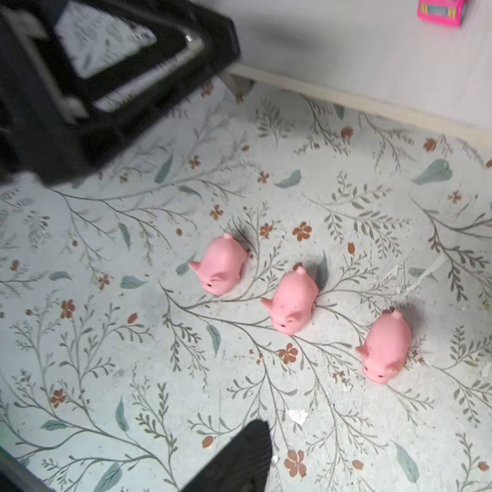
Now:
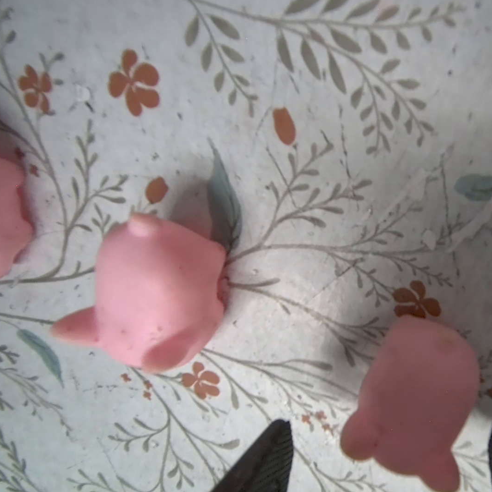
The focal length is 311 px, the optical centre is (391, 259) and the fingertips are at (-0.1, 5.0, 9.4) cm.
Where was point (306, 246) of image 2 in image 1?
[351, 290]
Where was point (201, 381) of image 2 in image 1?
[288, 354]
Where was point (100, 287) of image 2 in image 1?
[279, 290]
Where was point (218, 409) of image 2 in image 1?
[292, 370]
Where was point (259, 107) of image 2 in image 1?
[344, 241]
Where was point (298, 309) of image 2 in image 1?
[342, 317]
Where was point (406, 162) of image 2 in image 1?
[391, 262]
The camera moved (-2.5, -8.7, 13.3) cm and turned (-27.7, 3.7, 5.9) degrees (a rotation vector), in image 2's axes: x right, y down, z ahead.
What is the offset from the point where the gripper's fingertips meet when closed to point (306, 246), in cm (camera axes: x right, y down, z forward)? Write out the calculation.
Match in image 1: (351, 290)
Lens distortion: small
Without the rotation = (351, 290) rotated by (27.7, -3.7, -5.9) degrees = (322, 139)
Shift in y = 139 − 246 = -107 px
Pixels from centre = 139 − 259 = -120 px
Depth = (focal length × move down − pixels from centre × move ahead) ÷ shift = (311 × (-8.7) − (-120) × 13.3) ÷ (-107) = (-2705.7 − (-1596)) ÷ (-107) = -1109.7 ÷ (-107) = 10.4 cm
Right of the camera = (x − centre x) × depth ÷ focal length = (306 − 391) × 10.4 ÷ 311 = -2.8 cm
Down from the camera = (y − centre y) × depth ÷ focal length = (246 − 259) × 10.4 ÷ 311 = -0.4 cm
Offset = (right, down, depth) − fingertips = (-2.8, -0.4, 10.4) − (-0.1, 5.0, 9.4) = (-2.7, -5.4, 1.0) cm
Between the fingers? no
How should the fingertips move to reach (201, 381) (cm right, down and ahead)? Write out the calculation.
Match in image 1: (288, 354)
Lens distortion: small
Without the rotation = (288, 354) rotated by (27.7, -3.7, -5.9) degrees = (271, 212)
Shift in y = 212 − 381 = -169 px
Pixels from centre = 212 − 259 = -47 px
Depth = (focal length × move down − pixels from centre × move ahead) ÷ shift = (311 × (-8.7) − (-47) × 13.3) ÷ (-169) = (-2705.7 − (-625.1)) ÷ (-169) = -2080.6 ÷ (-169) = 12.3 cm
Right of the camera ≈ -7.5 cm
Down from the camera ≈ 4.5 cm
Offset = (right, down, depth) − fingertips = (-7.5, 4.5, 12.3) − (-0.1, 5.0, 9.4) = (-7.4, -0.5, 2.9) cm
Between the fingers? no
